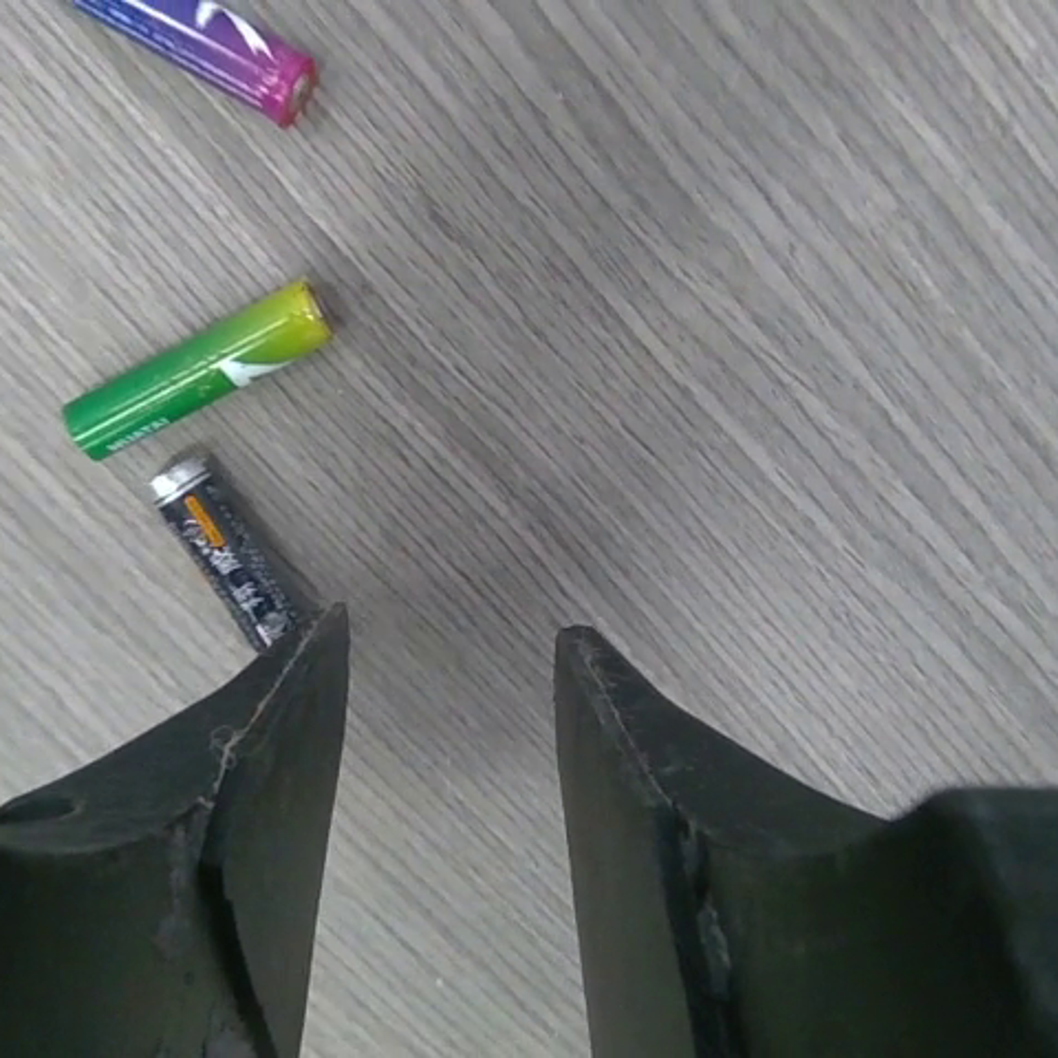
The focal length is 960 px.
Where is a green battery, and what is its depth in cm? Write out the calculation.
Position in the image: (276, 329)
Endpoints: (72, 434), (320, 308)
Size in the image = √((320 - 72)² + (434 - 308)²) = 278 px
Actual size ≈ 4.3 cm
Depth = focal length × actual size / size in the image = 960 × 4.3 / 278 = 14.8 cm
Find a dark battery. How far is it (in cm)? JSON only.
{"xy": [197, 508], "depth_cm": 15.2}
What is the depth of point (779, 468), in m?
0.157
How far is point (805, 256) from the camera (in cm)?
14.9
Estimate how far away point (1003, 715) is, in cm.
16.7
